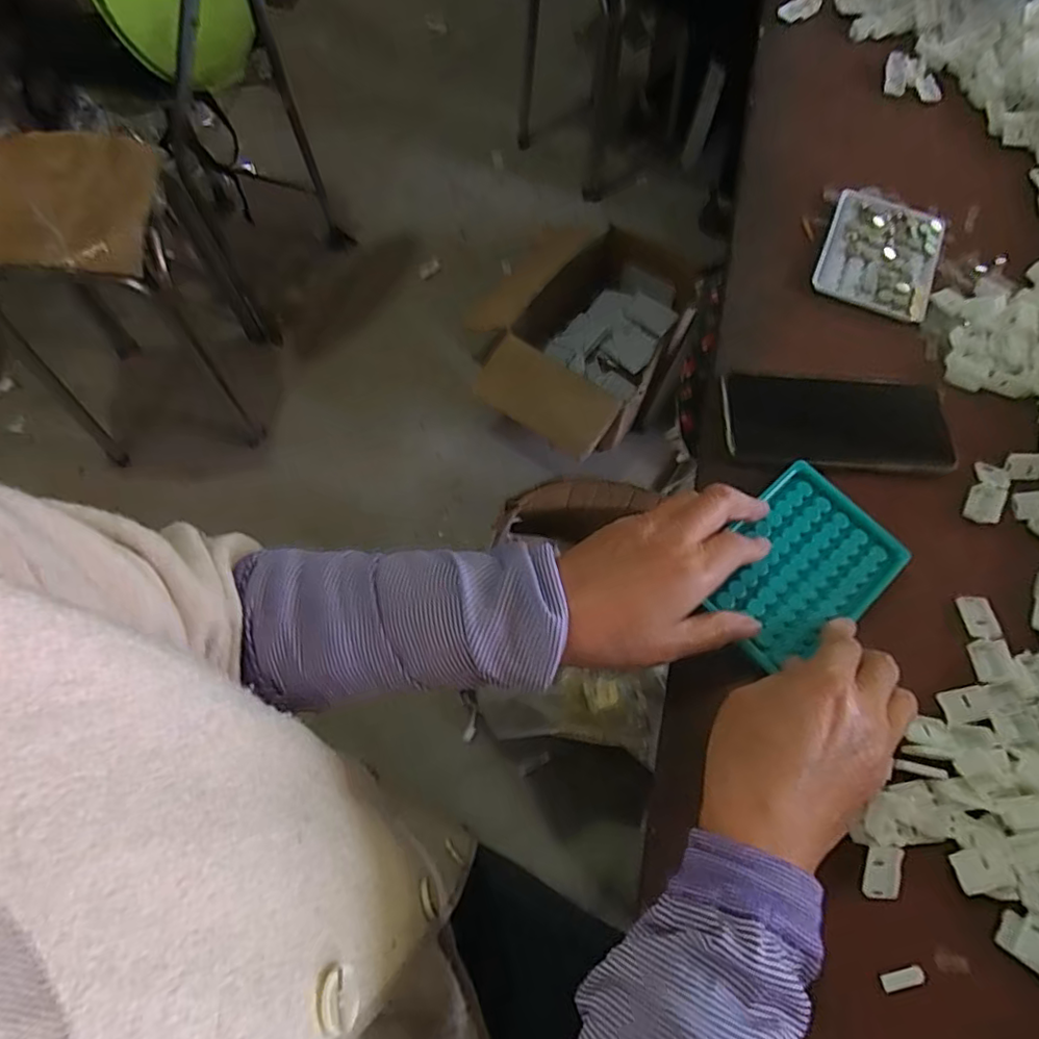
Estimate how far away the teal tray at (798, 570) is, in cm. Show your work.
Edges: (865, 512), (741, 648)
Actual size ~ 12.2 cm
Size in pixels = sqrt((865 - 741)**2 + (648 - 512)**2) = 184 px
Focal length ~ 620 px
Depth = focal length * actual size / size in pixels = 620 * 12.2 / 184 = 41.1 cm
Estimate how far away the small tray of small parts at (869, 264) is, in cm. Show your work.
Edges: (826, 235), (935, 273)
Actual size ~ 10.2 cm
Size in pixels = sqrt((935 - 826)**2 + (273 - 235)**2) = 115 px
Depth = focal length * actual size / size in pixels = 620 * 10.2 / 115 = 55.0 cm
